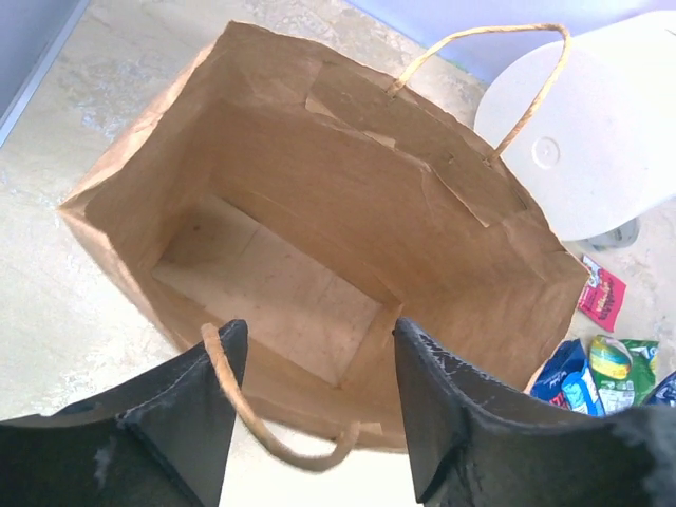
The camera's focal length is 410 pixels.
**Estimate the extra distance from the camera to the seemingly empty paper bag at pixel [423, 211] compared with the spot at pixel [525, 192].
A) 15.5 inches B) 8.8 inches C) 5.0 inches D) 2.8 inches**
D

**Estimate the extra distance from the camera to the spot at pixel [499, 52] compared with the spot at pixel [371, 282].
A) 4.5 inches B) 2.1 inches C) 1.4 inches D) 3.1 inches**
A

**Estimate the extra distance from the camera to the spot at pixel [457, 236] compared with the spot at pixel [536, 288].
A) 1.6 inches B) 2.8 inches**
A

**Estimate the extra distance from the camera to the spot at pixel [447, 218] compared with the spot at pixel [458, 147].
A) 4.3 inches B) 8.5 inches C) 2.2 inches**
C

**Quick check: how far is the seemingly empty paper bag at pixel [423, 211] from the spot at pixel [447, 218]? (in inches)**
0.8 inches.

